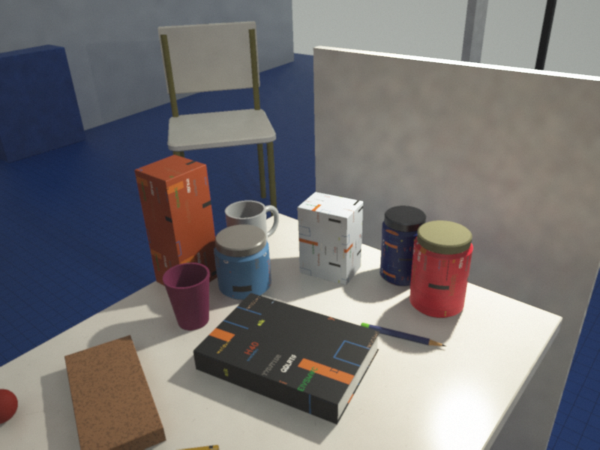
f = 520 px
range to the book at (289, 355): 66 cm
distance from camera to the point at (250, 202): 92 cm
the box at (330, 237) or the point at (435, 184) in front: the box at (330, 237)
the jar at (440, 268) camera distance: 72 cm
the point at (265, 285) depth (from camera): 82 cm
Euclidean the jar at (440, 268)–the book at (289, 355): 24 cm
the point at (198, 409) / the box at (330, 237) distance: 32 cm
